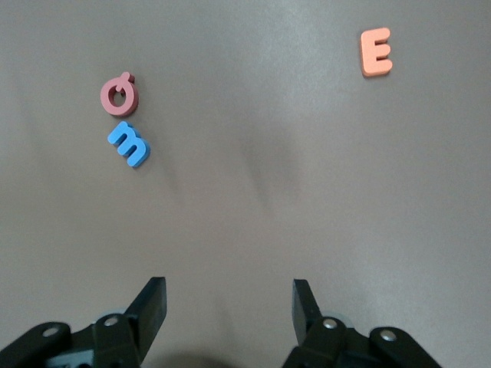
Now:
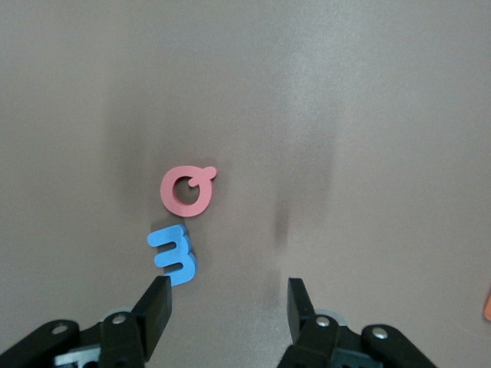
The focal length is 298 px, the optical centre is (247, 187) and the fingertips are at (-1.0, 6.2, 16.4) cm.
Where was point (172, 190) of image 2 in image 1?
[108, 99]
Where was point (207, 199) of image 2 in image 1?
[132, 96]
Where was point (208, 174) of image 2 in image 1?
[125, 78]
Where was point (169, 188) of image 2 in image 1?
[106, 98]
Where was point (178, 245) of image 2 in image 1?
[128, 134]
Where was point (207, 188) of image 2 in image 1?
[129, 88]
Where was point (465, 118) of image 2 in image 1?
out of view
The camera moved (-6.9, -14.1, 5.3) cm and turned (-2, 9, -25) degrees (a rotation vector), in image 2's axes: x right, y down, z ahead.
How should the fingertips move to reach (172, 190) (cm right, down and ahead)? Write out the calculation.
Same point in image 1: (108, 99)
Lens distortion: small
Without the rotation = (108, 99) rotated by (2, -9, 25) degrees = (105, 14)
Shift in y = 14 - 190 = -176 px
Pixels from centre = 14 - 187 = -173 px
Depth = (focal length * move down - pixels from centre * move ahead) / shift = (298 * (-14.1) - (-173) * 5.3) / (-176) = (-4201.8 - (-916.9)) / (-176) = -3284.9 / (-176) = 18.7 cm
Right of the camera = (x - centre x) * depth / focal length = (172 - 247) * 18.7 / 298 = -4.7 cm
Down from the camera = (y - centre y) * depth / focal length = (190 - 187) * 18.7 / 298 = 0.2 cm
Offset = (right, down, depth) - fingertips = (-4.7, 0.2, 18.7) - (-1.0, 6.2, 16.4) = (-3.7, -6.0, 2.3) cm
Between the fingers? no
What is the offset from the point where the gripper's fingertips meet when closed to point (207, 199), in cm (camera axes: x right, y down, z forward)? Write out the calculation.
Same point in image 1: (132, 96)
Lens distortion: small
Without the rotation = (132, 96) rotated by (2, -9, 25) degrees = (131, 24)
Shift in y = 24 - 199 = -175 px
Pixels from centre = 24 - 187 = -163 px
Depth = (focal length * move down - pixels from centre * move ahead) / shift = (298 * (-14.1) - (-163) * 5.3) / (-175) = (-4201.8 - (-863.9)) / (-175) = -3337.9 / (-175) = 19.1 cm
Right of the camera = (x - centre x) * depth / focal length = (207 - 247) * 19.1 / 298 = -2.6 cm
Down from the camera = (y - centre y) * depth / focal length = (199 - 187) * 19.1 / 298 = 0.8 cm
Offset = (right, down, depth) - fingertips = (-2.6, 0.8, 19.1) - (-1.0, 6.2, 16.4) = (-1.6, -5.4, 2.7) cm
Between the fingers? no
